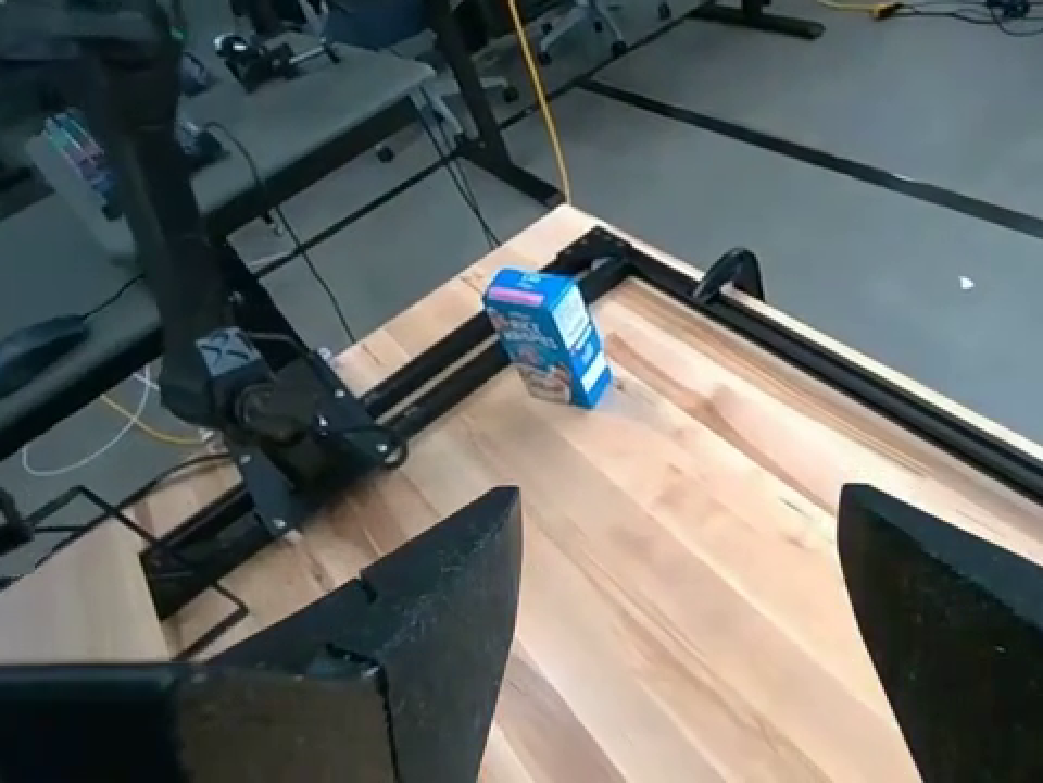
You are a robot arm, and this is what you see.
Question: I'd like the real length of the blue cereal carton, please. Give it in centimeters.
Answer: Around 14 centimeters.

